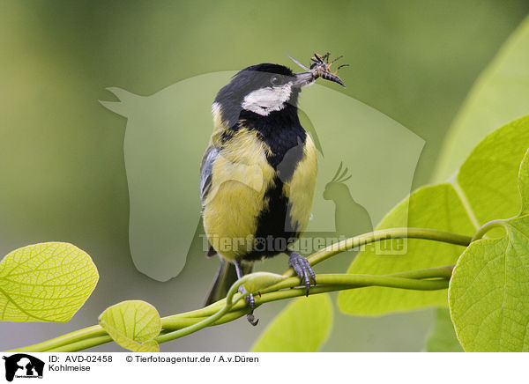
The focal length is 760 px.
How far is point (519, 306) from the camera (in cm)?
20.8
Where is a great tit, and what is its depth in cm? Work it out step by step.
Position in the image: (258, 173)
Opposite edges: (250, 321), (271, 65)
Apparent size = √((271 - 250)² + (321 - 65)²) = 257 px
Actual size ≈ 9.3 cm
Distance from the camera = focal length · actual size / apparent size = 760 · 9.3 / 257 = 27.5 cm
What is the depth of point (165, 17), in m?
0.298
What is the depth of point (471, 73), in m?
0.310
